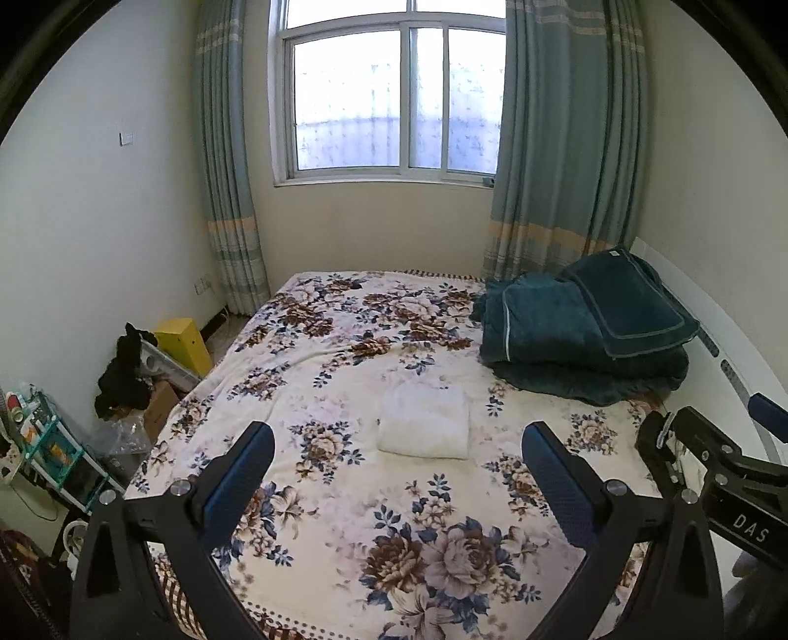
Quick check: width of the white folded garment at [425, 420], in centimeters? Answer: 23.5 cm
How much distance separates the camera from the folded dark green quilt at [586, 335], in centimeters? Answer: 76.6 cm
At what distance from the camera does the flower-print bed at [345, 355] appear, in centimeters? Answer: 99.6 cm
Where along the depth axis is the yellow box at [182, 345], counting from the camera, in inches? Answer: 53.1 in
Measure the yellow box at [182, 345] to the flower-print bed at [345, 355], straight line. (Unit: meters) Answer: 1.043 m
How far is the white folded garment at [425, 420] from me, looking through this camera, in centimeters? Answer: 76.2 cm
